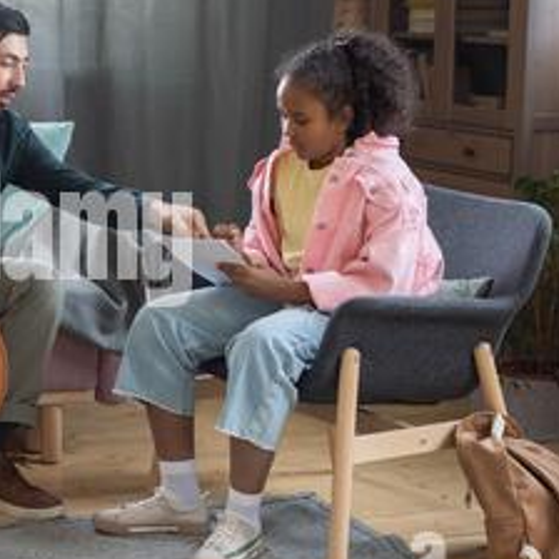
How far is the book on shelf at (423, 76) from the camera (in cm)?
483.6
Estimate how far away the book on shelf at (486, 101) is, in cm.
457.4
